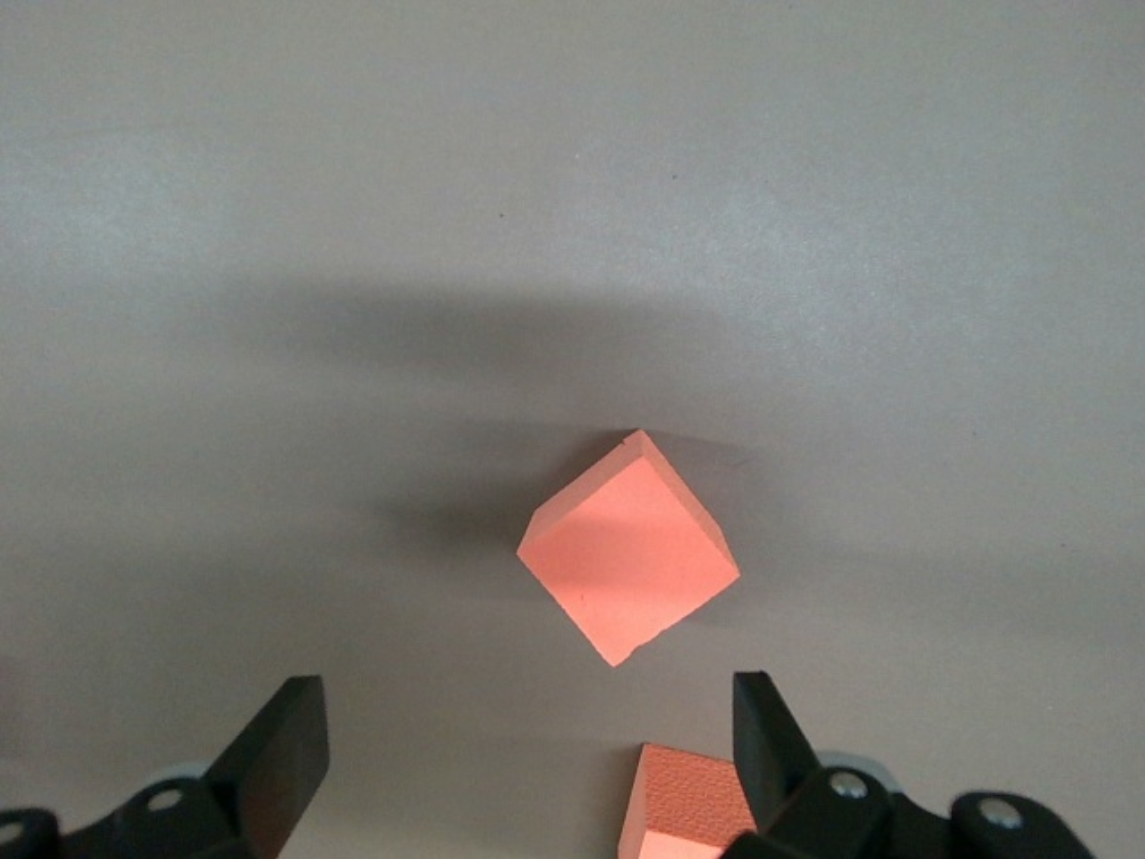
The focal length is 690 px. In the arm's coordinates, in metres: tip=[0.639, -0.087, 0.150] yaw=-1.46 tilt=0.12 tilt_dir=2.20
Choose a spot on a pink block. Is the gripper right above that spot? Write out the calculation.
Pink block: at (627, 550)
Spot straight below the gripper: (571, 547)
Error right in the image ≈ 0.021 m
Error up in the image ≈ -0.001 m
Image right, in the arm's axes = (cos(yaw), sin(yaw)) = (cos(-1.46), sin(-1.46)) = (0.111, -0.994)
Image up, in the arm's axes = (-sin(yaw), cos(yaw)) = (0.994, 0.111)
Move = error right × image right + error up × image up = 0.021 × (0.111, -0.994) + (-0.001) × (0.994, 0.111) = (0.001, -0.021) m
Goal = tip + move = (0.639, -0.087) + (0.001, -0.021) = (0.640, -0.108) m
Distance to move = √(0.001² + (-0.021)²) = 0.021 m
Lined up (within 0.02 m)? 0.021 ≥ 0.02, so no
